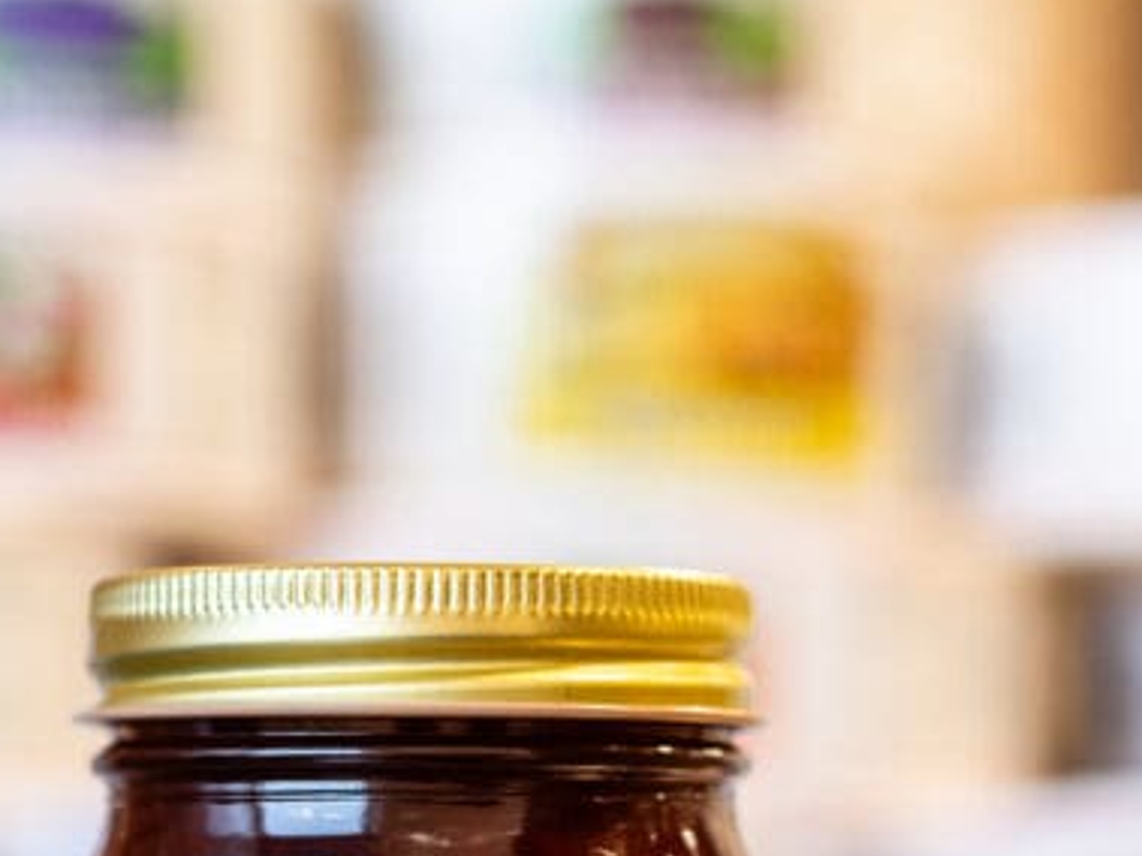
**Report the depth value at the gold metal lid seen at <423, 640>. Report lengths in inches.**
24.9 in

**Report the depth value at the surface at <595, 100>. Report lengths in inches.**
39.1 in

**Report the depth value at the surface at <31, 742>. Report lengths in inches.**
37.5 in

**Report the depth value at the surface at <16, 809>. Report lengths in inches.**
37.1 in

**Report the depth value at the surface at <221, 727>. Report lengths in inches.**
25.3 in

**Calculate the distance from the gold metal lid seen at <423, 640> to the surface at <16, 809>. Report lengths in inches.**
12.5 in

